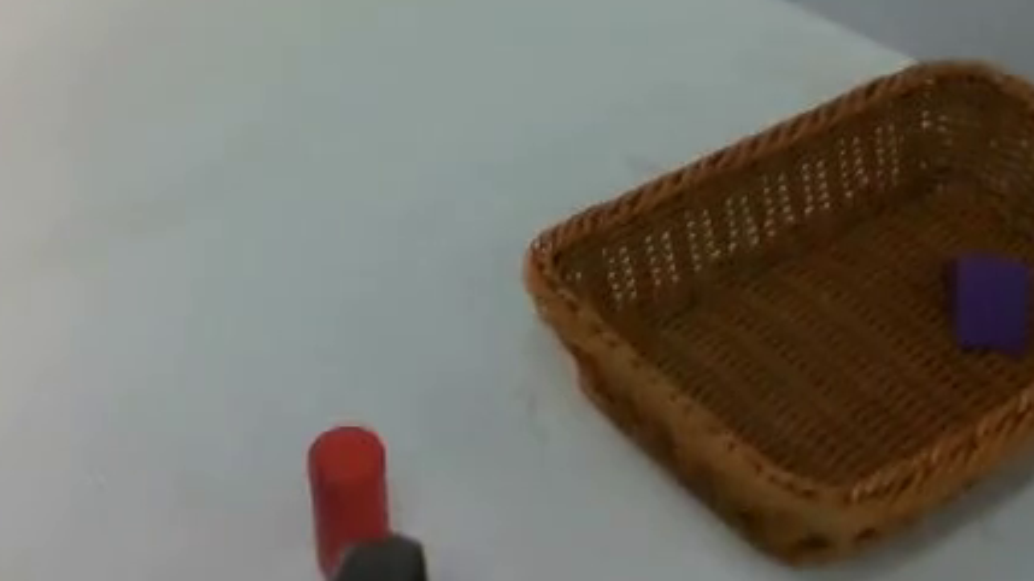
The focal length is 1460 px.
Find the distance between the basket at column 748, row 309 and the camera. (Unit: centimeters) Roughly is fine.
Depth: 69 cm.
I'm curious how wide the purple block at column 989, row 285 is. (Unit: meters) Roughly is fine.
Probably around 0.03 m.
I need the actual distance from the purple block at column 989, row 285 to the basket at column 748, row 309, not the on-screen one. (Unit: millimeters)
approx 108 mm
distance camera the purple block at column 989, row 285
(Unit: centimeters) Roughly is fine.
It's roughly 67 cm from the lens.
